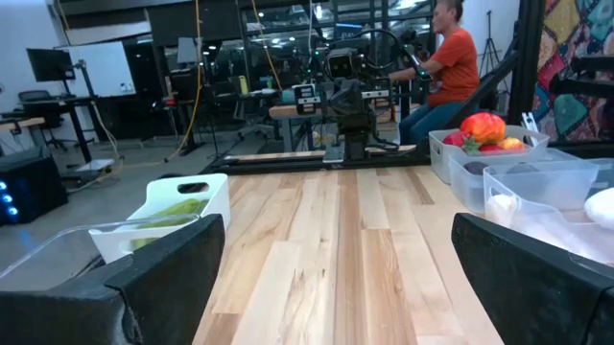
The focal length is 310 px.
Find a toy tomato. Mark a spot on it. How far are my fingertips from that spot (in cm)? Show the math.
Where the fingertips would meet: pixel (338, 230), depth ≈ 11.0 cm
Toy tomato: pixel (484, 125), depth ≈ 60.4 cm
Ahead = object depth - fingertip depth = 60.4 - 11.0 = 49.4 cm
Right of the fingertips ≈ 33.2 cm
Down from the fingertips ≈ -11.9 cm
Total distance = √(ahead² + right² + down²) = √(49.4² + 33.2² + (-11.9)²) = 60.7 cm
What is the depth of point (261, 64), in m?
3.92
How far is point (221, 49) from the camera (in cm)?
387.1
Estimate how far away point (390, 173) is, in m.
0.70
